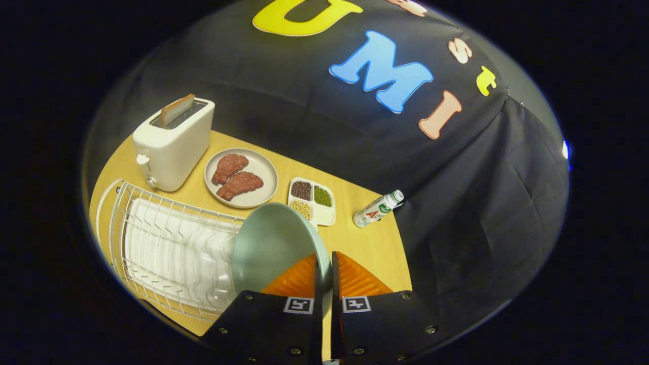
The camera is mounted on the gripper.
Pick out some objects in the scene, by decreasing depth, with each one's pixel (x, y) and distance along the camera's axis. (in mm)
- yellow letter: [432, 125], 611 mm
- white divided tray: [321, 215], 481 mm
- white bottle: [382, 206], 475 mm
- white plate: [258, 165], 463 mm
- brown meat piece: [229, 165], 393 mm
- brown meat piece: [241, 182], 386 mm

